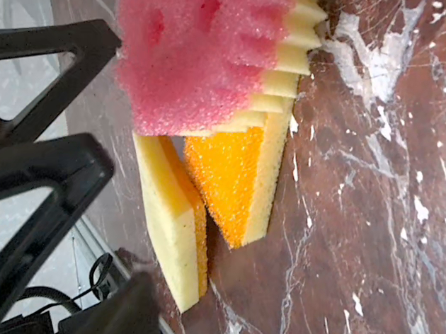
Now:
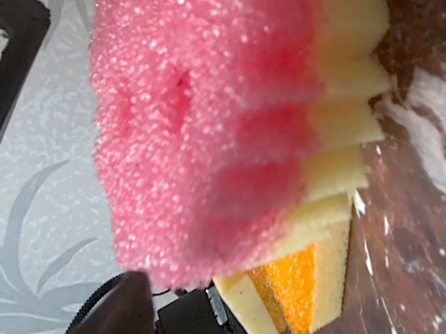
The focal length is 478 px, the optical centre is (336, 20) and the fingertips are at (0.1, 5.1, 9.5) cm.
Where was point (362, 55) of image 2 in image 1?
[314, 0]
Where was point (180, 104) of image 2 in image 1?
[209, 8]
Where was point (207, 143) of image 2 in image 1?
[235, 20]
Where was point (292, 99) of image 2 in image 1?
[279, 3]
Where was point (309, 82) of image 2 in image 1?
out of view
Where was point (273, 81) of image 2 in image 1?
out of view
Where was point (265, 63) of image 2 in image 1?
out of view
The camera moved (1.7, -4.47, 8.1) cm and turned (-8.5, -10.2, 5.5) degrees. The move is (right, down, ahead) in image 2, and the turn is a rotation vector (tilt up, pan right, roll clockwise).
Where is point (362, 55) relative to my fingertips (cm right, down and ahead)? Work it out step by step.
Match in image 1: (314, 0)
Lens distortion: small
Corrected for the turn = (314, 0) rotated by (8.5, 10.2, -5.5) degrees = (395, -74)
Disparity in y = -74 - 55 = -129 px
Pixels from centre = -74 - 20 = -94 px
Depth = (focal length · move down - pixels from centre · move ahead) / disparity = (478 · (-4.47) - (-94) · 8.1) / (-129) = (-2136.66 - (-761.4)) / (-129) = -1375.26 / (-129) = 10.7 cm
Right of the camera = (x - centre x) · depth / focal length = (362 - 336) · 10.7 / 478 = 0.6 cm
Down from the camera = (y - centre y) · depth / focal length = (55 - 20) · 10.7 / 478 = 0.8 cm
From the fingertips = (right, down, depth) - fingertips = (0.6, 0.8, 10.7) - (0.1, 5.1, 9.5) = (0.5, -4.3, 1.2) cm
If I closed now, would that point be between the fingertips? no
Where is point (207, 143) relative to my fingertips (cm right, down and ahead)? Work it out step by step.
Match in image 1: (235, 20)
Lens distortion: small
Corrected for the turn = (235, 20) rotated by (8.5, 10.2, -5.5) degrees = (318, -45)
Disparity in y = -45 - 143 = -188 px
Pixels from centre = -45 - 20 = -65 px
Depth = (focal length · move down - pixels from centre · move ahead) / disparity = (478 · (-4.47) - (-65) · 8.1) / (-188) = (-2136.66 - (-526.5)) / (-188) = -1610.16 / (-188) = 8.6 cm
Right of the camera = (x - centre x) · depth / focal length = (207 - 336) · 8.6 / 478 = -2.3 cm
Down from the camera = (y - centre y) · depth / focal length = (143 - 20) · 8.6 / 478 = 2.2 cm
From the fingertips = (right, down, depth) - fingertips = (-2.3, 2.2, 8.6) - (0.1, 5.1, 9.5) = (-2.4, -2.9, -0.9) cm
If I closed now, would that point be between the fingertips? no
